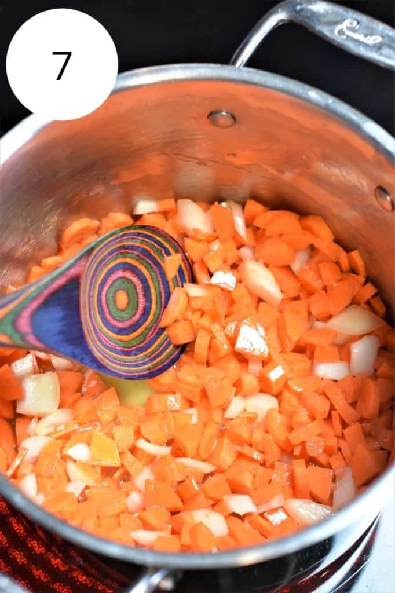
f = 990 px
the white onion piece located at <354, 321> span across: 12 millimeters
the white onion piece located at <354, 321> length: 23 millimeters
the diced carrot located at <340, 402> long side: 20 millimeters
